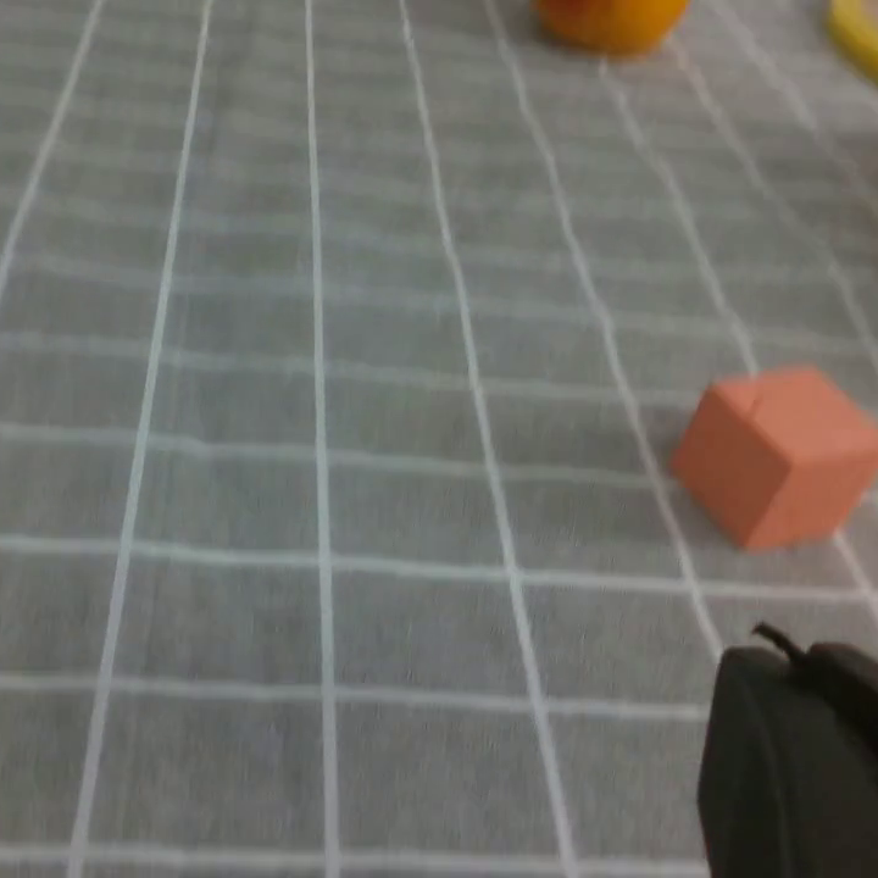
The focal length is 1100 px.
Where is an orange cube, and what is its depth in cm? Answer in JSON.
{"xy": [781, 454], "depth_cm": 27.8}
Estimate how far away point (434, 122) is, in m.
0.464
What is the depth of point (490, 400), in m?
0.327
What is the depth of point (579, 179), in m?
0.447
